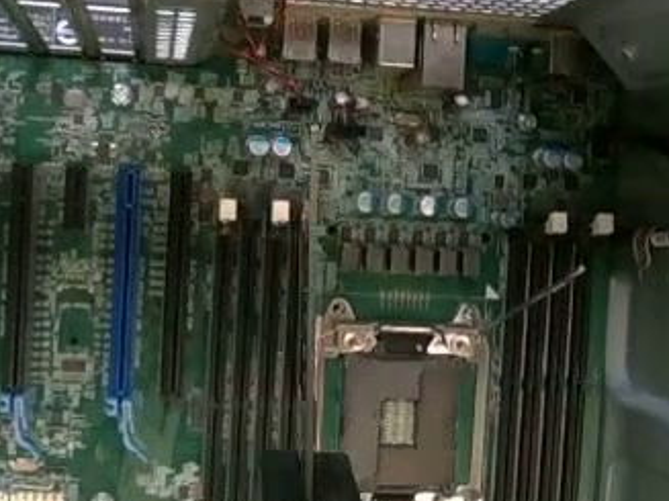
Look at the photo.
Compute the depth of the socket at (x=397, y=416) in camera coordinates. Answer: 344 millimeters
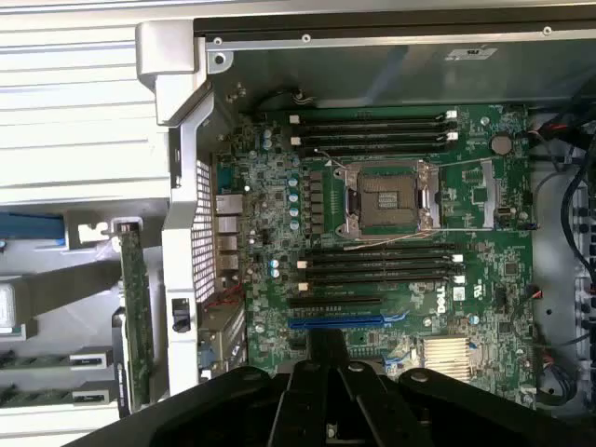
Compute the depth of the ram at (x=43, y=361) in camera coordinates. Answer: 371 millimeters
